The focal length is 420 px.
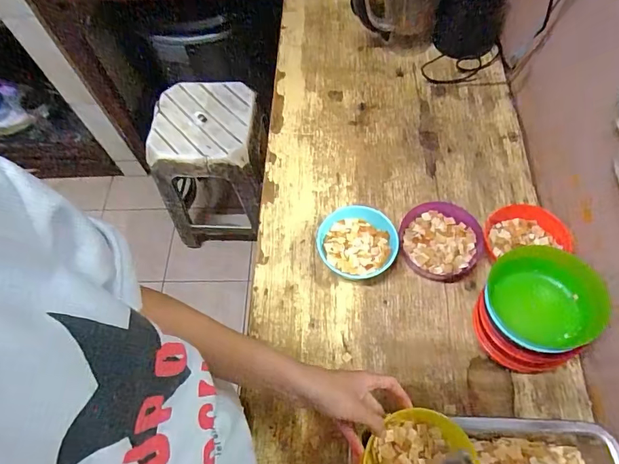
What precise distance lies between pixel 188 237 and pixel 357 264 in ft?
3.186

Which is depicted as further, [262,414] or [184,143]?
[184,143]

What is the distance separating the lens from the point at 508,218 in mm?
627

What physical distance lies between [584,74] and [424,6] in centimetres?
33.1

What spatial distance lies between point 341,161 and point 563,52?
0.386m

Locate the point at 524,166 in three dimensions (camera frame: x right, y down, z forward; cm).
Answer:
(36.1, -11.0, 70.3)

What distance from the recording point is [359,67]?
0.836 m

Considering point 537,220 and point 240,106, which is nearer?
point 537,220

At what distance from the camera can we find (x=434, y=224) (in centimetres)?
63.4

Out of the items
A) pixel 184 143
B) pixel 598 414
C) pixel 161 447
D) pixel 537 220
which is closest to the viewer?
pixel 161 447

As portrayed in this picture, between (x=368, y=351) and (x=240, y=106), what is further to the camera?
(x=240, y=106)

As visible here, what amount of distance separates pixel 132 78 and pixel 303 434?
3.828ft

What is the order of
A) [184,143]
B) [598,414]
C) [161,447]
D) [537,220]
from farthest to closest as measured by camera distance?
[184,143] > [537,220] > [598,414] > [161,447]

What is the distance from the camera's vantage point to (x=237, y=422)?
0.464 metres

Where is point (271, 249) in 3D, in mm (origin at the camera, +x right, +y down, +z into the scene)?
(-59, 27, 655)

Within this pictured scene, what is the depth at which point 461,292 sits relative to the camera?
60.9cm

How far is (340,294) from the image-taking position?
61.4cm

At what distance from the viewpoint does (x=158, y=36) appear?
120.8 cm

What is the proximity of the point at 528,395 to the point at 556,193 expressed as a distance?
29.8 centimetres

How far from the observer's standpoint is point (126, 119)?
4.497ft

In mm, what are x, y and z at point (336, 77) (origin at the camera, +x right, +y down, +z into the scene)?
(54, -304, 822)

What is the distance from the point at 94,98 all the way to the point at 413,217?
1.140 metres

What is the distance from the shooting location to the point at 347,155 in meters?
0.734
